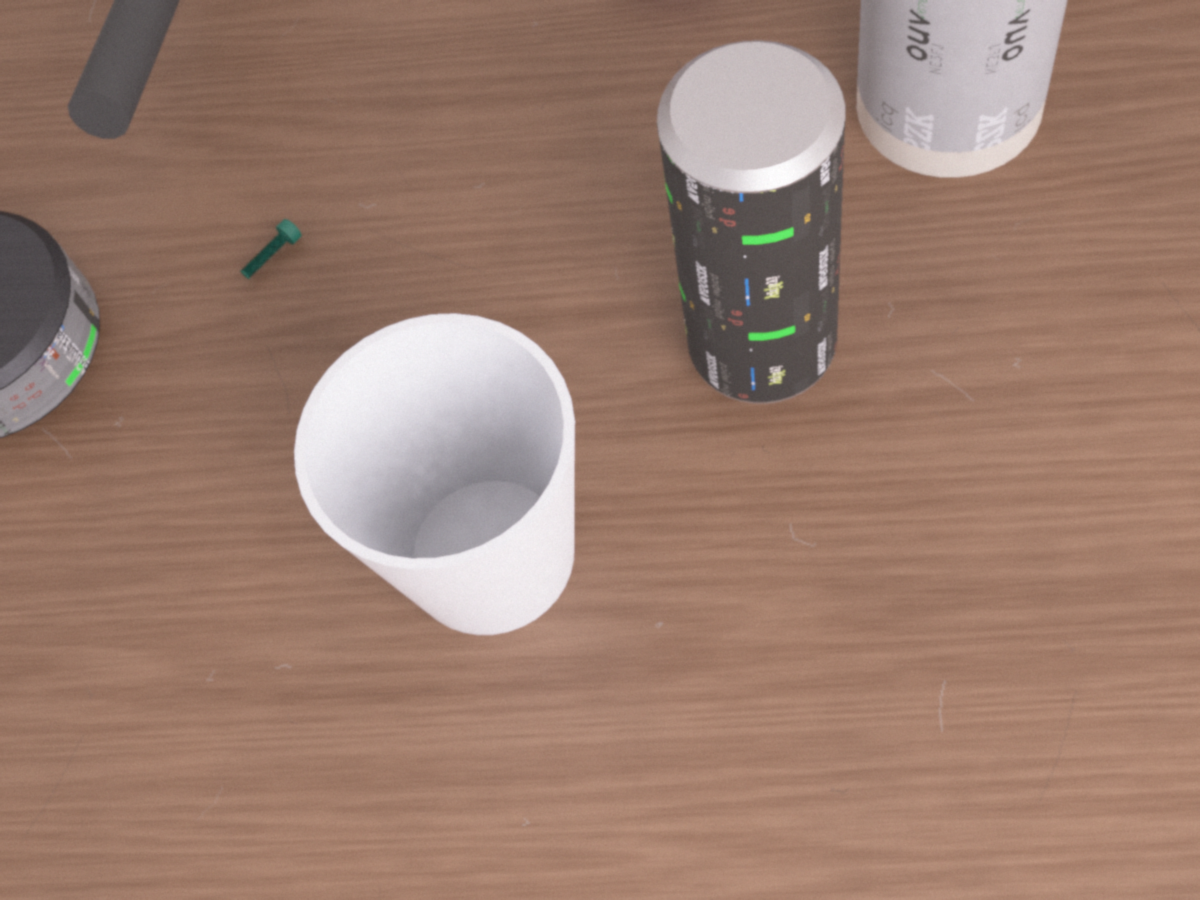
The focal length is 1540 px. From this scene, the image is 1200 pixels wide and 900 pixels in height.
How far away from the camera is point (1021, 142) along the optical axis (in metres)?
0.570

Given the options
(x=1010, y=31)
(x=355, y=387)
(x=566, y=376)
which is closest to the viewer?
(x=355, y=387)

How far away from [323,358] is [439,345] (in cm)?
11.2

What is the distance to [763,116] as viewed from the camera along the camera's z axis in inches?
16.99

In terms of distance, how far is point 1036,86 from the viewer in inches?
21.42

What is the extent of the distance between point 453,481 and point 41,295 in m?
0.167

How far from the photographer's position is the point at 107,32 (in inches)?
22.17

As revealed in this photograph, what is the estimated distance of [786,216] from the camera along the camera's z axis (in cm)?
43.9

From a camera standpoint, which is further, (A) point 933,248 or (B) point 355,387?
(A) point 933,248

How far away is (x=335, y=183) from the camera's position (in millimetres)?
608

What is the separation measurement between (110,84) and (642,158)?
19.7cm

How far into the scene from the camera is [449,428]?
1.672 ft

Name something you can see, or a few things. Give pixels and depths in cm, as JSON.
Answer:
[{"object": "cup", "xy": [447, 468], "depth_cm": 52.6}, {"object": "can", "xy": [756, 215], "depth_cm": 43.6}]

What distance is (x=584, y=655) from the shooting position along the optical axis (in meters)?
0.510

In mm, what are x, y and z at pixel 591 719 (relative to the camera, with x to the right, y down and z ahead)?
(-3, 87, 500)

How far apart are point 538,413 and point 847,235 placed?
0.509 feet

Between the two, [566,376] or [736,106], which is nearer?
[736,106]

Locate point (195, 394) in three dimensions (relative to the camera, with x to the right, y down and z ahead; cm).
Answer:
(-15.0, -2.1, 57.2)
